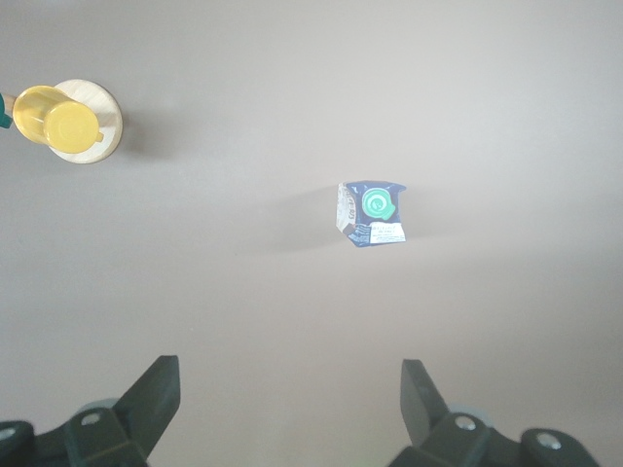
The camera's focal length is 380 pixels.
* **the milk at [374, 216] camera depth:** 41.1 cm
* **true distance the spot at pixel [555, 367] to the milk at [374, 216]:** 47.9 cm
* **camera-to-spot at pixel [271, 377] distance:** 65.3 cm
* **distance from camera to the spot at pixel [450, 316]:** 63.1 cm
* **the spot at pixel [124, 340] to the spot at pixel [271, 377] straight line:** 26.4 cm
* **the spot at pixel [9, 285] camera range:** 64.4 cm
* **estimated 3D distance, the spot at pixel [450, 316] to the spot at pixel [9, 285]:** 75.5 cm
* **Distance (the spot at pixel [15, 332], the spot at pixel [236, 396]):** 40.3 cm
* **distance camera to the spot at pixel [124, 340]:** 65.2 cm
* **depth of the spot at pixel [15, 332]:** 65.5 cm
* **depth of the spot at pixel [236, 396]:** 66.0 cm
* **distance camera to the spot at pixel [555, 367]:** 63.7 cm
